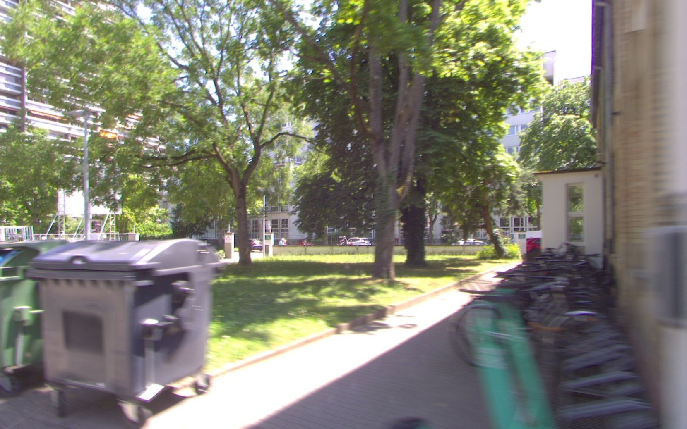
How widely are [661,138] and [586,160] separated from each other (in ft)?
111

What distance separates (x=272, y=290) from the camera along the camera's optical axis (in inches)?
372

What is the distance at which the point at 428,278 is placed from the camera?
1232cm

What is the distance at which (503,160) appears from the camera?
64.7 feet

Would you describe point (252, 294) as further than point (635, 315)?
Yes

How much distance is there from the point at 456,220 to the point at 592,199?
9.53 m

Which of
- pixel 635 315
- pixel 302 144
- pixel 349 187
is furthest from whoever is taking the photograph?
pixel 302 144

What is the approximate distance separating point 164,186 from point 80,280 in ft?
63.8

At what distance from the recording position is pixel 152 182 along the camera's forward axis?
2104cm

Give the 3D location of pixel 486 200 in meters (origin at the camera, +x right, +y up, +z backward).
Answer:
(8.18, 0.78, -23.44)

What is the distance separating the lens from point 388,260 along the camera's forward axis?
11.5m

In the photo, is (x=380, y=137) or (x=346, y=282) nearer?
(x=346, y=282)

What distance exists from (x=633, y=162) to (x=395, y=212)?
20.3ft

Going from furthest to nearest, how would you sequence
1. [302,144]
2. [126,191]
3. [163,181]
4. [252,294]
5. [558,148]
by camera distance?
1. [558,148]
2. [302,144]
3. [163,181]
4. [126,191]
5. [252,294]

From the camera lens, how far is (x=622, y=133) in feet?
25.4

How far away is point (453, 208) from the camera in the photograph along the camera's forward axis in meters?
22.5

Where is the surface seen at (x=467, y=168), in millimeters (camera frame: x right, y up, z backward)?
(6694, 2368, -22313)

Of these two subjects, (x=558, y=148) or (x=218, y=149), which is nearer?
(x=218, y=149)

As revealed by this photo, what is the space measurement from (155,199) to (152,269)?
19884 millimetres

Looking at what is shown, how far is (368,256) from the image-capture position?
28.4 metres

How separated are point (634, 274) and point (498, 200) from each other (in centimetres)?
1675

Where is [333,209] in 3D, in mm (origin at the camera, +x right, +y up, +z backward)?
(-459, 223, -18788)

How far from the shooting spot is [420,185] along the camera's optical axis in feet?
60.0
